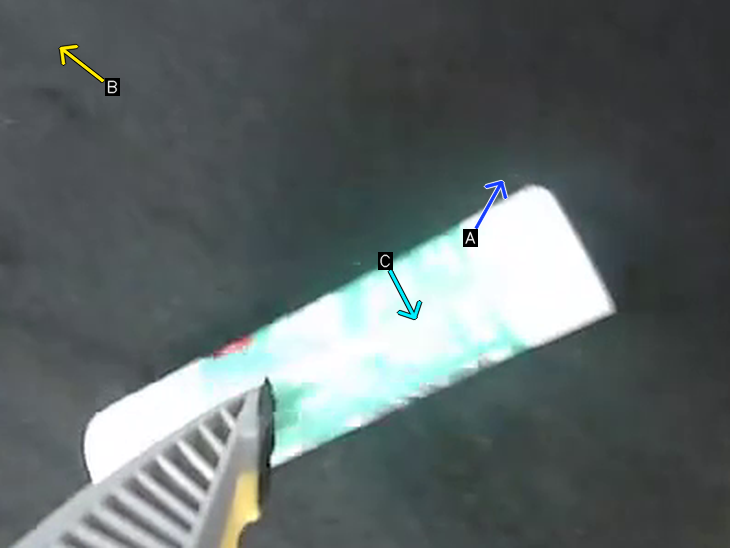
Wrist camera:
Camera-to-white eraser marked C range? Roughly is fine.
I'd say 132 millimeters.
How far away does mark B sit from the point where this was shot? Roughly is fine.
Roughly 135 millimeters.
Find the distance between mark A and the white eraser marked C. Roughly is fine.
Somewhere around 25 millimeters.
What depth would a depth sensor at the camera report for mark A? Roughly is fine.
Roughly 132 millimeters.
